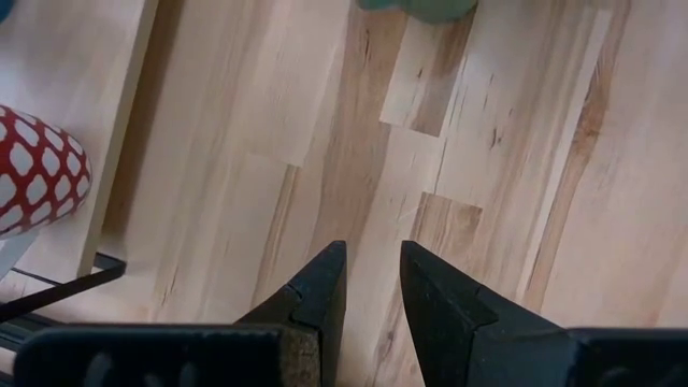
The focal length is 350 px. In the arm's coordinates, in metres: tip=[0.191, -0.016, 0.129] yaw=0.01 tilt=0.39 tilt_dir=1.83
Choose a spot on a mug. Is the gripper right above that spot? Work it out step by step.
Mug: at (44, 159)
Spot straight below the gripper: (381, 228)
Error right in the picture ≈ -0.182 m
Error up in the picture ≈ 0.043 m
Picture right, in the arm's axes = (cos(yaw), sin(yaw)) = (cos(0.01), sin(0.01)) = (1.000, 0.010)
Picture up, in the arm's axes = (-sin(yaw), cos(yaw)) = (-0.010, 1.000)
Move = error right * picture right + error up * picture up = -0.182 * (1.000, 0.010) + 0.043 * (-0.010, 1.000) = (-0.182, 0.041) m
Goal = tip + move = (0.191, -0.016) + (-0.182, 0.041) = (0.009, 0.025) m
Length of the move = sqrt((-0.182)^2 + 0.041^2) = 0.187 m
Lined up (within 0.02 m)? 0.187 >= 0.02, so no
